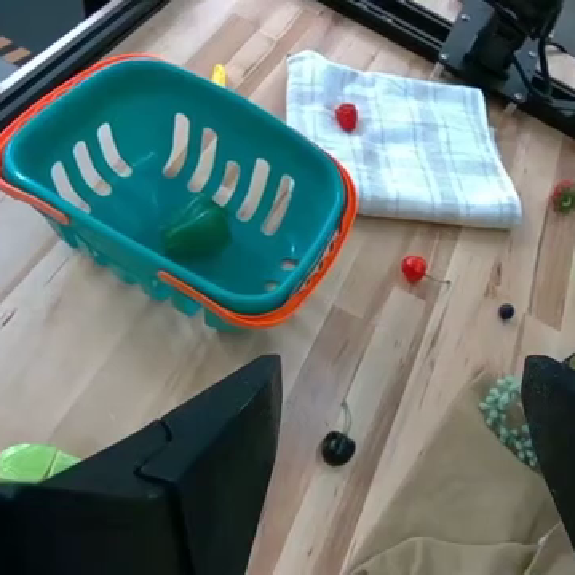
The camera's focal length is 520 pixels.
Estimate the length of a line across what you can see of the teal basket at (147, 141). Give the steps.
True span ≈ 22.7 cm
Edge pixels: (52, 100), (309, 271)
Span in pixels = √((309 − 52)² + (271 − 100)²) = 309 px
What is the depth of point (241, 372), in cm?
9.5
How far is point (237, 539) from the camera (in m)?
0.079
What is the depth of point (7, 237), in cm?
40.7
